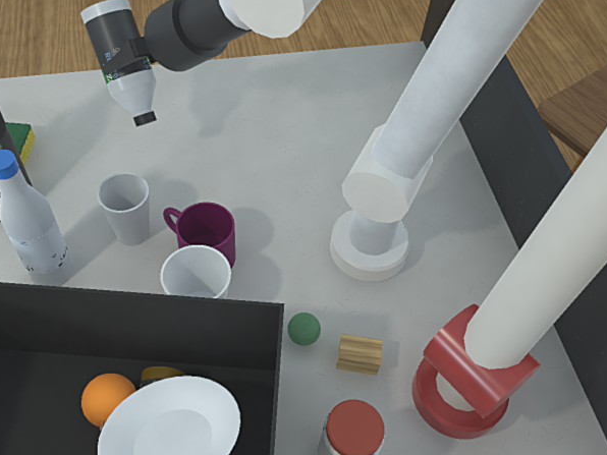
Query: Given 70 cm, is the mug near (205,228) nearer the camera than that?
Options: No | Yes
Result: No
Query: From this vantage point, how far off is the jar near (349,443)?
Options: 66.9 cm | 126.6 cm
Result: 66.9 cm
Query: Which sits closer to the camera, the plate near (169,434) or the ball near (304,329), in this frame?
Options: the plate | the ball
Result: the plate
